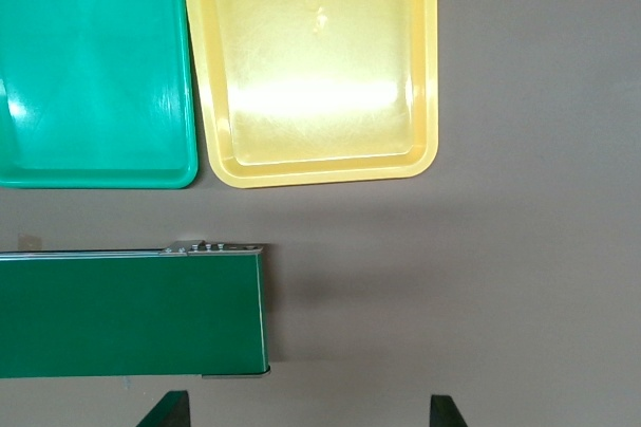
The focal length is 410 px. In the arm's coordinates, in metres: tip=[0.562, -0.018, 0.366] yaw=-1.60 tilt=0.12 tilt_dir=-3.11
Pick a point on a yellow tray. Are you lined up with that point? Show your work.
Yellow tray: pixel (318, 89)
Spot straight below the gripper: (326, 236)
Error right in the image: about -0.006 m
Error up in the image: about 0.176 m
Image right, in the arm's axes = (cos(yaw), sin(yaw)) = (cos(-1.60), sin(-1.60)) = (-0.029, -1.000)
Image up, in the arm's axes = (-sin(yaw), cos(yaw)) = (1.000, -0.029)
Move = error right * image right + error up * image up = -0.006 * (-0.029, -1.000) + 0.176 * (1.000, -0.029) = (0.176, 0.001) m
New position = tip + move = (0.562, -0.018) + (0.176, 0.001) = (0.738, -0.017) m
Length of the move = sqrt(0.176^2 + 0.001^2) = 0.176 m
Lined up (within 0.02 m)? 0.176 >= 0.02, so no
